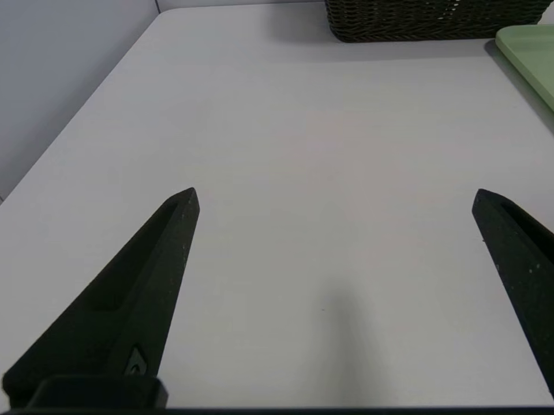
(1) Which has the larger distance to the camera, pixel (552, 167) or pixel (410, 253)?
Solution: Pixel (552, 167).
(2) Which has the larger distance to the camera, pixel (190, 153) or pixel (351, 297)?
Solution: Pixel (190, 153).
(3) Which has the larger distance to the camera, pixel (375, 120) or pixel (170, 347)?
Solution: Pixel (375, 120).
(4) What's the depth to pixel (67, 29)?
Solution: 39.2 cm.
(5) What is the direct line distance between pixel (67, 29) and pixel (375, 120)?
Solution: 32.4 cm.
